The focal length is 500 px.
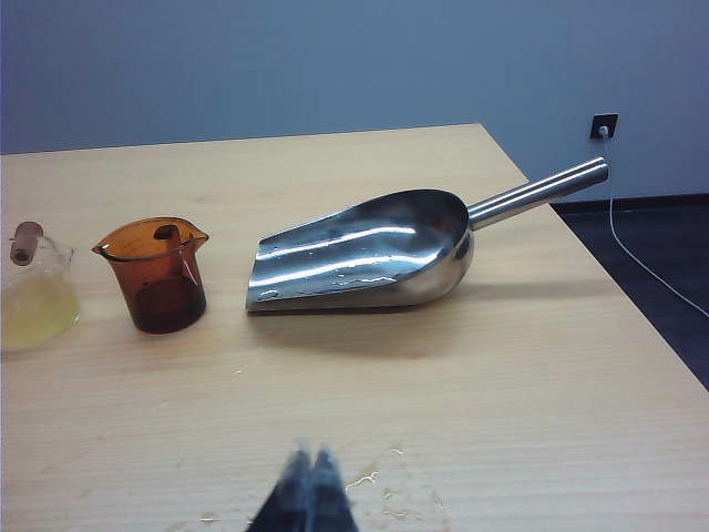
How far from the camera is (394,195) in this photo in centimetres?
40.3

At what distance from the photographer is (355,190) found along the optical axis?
0.530 meters

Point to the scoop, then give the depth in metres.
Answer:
(371, 248), 0.380 metres

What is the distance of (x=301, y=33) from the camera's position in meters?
1.540

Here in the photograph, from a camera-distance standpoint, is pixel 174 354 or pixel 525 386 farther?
pixel 174 354

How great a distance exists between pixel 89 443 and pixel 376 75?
60.60 inches

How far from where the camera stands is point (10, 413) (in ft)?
0.940

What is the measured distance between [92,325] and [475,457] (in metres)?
0.270

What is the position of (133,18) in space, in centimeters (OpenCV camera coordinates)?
(-67.4, -73.0, 150.1)

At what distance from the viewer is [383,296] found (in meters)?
0.325

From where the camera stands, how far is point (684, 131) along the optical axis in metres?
1.827

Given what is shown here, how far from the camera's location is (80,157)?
0.647 meters

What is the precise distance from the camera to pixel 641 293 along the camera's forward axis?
1.616 m

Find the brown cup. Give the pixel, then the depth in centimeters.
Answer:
(155, 274), 32.3 centimeters

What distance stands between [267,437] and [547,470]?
5.53 inches

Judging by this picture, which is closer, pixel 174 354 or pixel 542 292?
pixel 174 354

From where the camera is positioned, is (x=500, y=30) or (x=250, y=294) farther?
(x=500, y=30)

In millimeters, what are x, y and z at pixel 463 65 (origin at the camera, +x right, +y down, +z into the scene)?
(332, -642, 1635)

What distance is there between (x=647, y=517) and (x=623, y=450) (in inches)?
1.37
